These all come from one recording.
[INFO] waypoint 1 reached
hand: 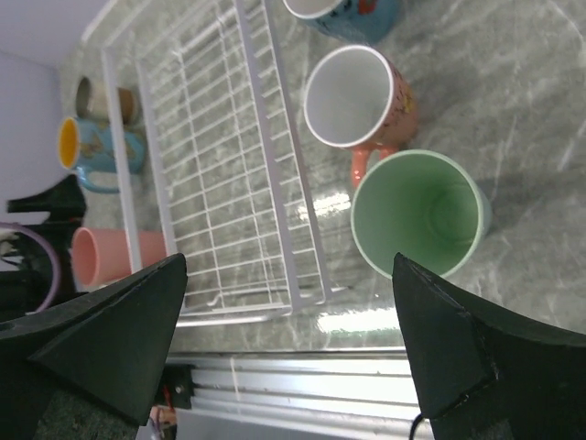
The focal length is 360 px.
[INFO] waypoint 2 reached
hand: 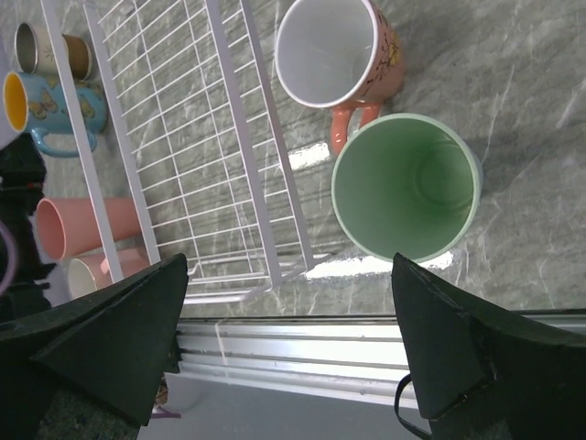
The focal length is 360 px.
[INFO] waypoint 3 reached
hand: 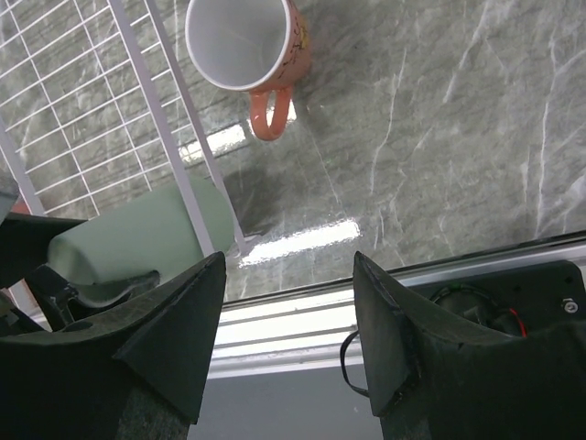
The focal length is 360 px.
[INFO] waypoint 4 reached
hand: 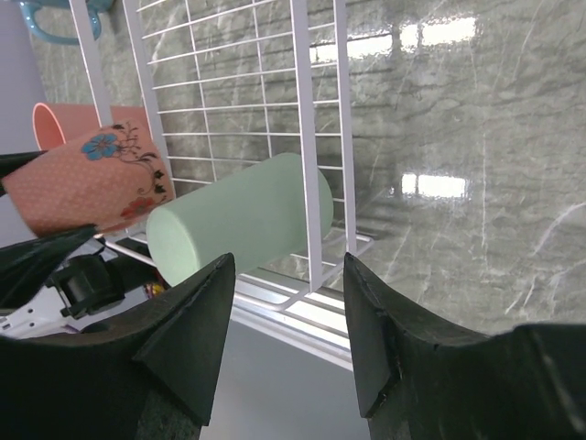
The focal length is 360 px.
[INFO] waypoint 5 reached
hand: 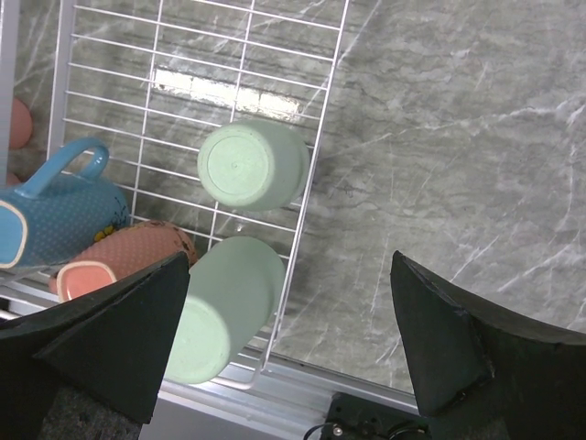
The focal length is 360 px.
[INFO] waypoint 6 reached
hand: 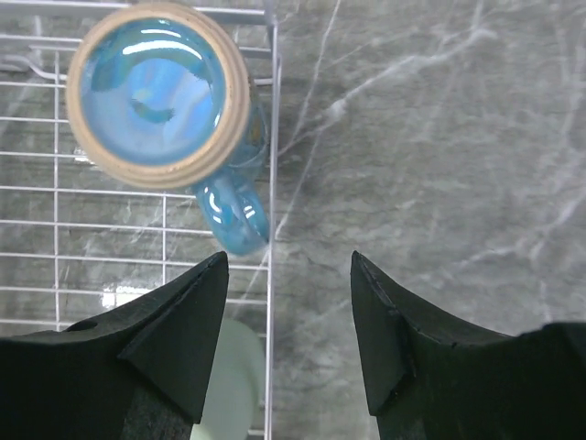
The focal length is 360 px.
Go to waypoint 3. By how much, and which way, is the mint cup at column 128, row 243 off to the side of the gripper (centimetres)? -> 12.1 cm to the left
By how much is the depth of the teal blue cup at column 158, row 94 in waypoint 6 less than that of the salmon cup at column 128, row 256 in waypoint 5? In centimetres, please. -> 11.7 cm
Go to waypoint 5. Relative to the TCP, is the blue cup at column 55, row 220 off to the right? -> No
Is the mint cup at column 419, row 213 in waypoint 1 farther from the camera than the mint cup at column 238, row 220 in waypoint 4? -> Yes
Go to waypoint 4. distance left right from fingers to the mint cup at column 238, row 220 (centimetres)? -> 3.6 cm to the left
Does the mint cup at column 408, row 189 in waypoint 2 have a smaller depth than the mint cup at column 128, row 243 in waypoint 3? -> No
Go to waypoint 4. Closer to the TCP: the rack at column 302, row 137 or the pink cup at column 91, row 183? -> The rack
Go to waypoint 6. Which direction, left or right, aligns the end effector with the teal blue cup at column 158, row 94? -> Left
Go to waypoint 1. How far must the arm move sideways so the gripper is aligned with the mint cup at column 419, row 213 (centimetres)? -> 11.6 cm to the right
